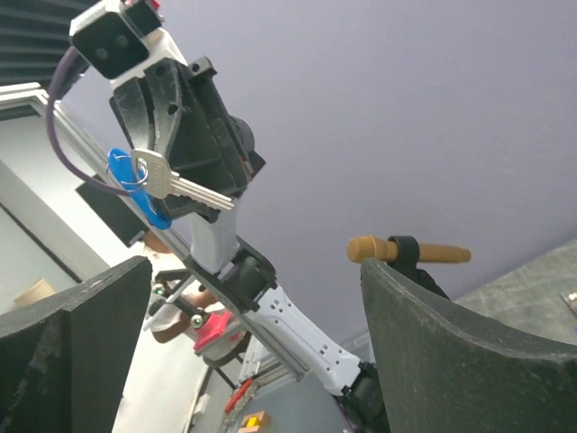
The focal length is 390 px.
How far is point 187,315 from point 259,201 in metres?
0.895

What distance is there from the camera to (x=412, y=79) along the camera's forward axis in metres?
0.732

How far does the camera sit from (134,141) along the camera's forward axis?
0.249 metres

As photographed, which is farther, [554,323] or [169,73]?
[554,323]

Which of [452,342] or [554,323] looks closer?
[452,342]

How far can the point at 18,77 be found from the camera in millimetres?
2926

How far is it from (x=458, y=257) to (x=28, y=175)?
3311mm

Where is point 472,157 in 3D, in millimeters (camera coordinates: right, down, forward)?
(355, -114, 770)

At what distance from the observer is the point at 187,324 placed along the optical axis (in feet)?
5.171

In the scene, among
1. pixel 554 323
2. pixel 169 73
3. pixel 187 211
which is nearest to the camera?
pixel 187 211

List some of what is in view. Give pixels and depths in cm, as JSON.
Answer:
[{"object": "tag", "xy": [132, 183], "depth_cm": 18.3}, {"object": "key", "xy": [176, 183], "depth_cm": 20.3}, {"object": "brown cylinder", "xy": [444, 253], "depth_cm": 68.4}]

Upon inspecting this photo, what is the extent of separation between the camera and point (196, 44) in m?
0.757

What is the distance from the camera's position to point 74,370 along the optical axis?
8.9 centimetres

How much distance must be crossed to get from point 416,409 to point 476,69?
75.5cm

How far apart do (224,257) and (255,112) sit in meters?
0.355

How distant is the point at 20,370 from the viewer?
6.9cm

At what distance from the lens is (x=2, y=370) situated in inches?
2.55

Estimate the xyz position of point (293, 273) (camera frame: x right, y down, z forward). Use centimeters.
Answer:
(1.0, 13.4, 92.1)
